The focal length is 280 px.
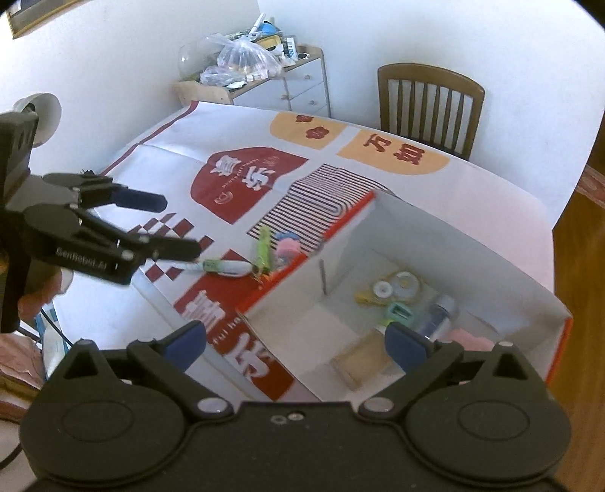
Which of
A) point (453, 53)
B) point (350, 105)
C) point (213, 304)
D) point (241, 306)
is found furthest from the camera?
point (350, 105)

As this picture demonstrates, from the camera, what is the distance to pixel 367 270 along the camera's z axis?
37.5 centimetres

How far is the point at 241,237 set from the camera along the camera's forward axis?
460 millimetres

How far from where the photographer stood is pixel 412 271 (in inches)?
13.98

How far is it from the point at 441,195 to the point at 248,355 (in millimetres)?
408

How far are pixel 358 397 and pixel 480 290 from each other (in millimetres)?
186

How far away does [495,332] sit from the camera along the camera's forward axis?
286mm

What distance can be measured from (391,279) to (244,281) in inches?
8.11

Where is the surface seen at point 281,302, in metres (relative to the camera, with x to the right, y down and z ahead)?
(-0.016, 0.046, 0.293)

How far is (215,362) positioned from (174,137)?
0.733 meters

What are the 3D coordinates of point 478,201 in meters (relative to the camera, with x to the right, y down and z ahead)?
(0.327, -0.101, 0.423)

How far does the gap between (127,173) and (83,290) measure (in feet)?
1.352

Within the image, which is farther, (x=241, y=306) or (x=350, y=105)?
(x=350, y=105)

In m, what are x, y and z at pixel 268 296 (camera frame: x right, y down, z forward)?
(-0.026, 0.036, 0.265)

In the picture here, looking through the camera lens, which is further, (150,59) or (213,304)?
(150,59)

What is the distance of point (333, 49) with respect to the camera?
104.8 cm

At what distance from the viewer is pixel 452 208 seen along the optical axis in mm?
424

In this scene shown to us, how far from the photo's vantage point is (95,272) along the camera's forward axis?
5.06 inches

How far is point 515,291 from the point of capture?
234 millimetres

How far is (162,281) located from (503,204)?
0.617 m

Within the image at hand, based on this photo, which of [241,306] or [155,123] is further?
[155,123]

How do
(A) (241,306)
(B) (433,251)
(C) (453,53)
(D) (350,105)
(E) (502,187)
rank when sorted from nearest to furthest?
1. (A) (241,306)
2. (B) (433,251)
3. (E) (502,187)
4. (C) (453,53)
5. (D) (350,105)

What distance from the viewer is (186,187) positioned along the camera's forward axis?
1.891 ft
